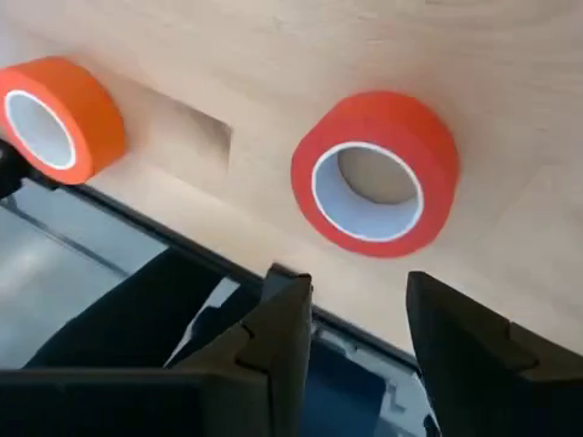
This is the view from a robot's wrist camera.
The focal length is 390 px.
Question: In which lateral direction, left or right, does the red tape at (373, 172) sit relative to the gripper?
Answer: right

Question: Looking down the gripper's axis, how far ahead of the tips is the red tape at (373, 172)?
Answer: 2.8 inches

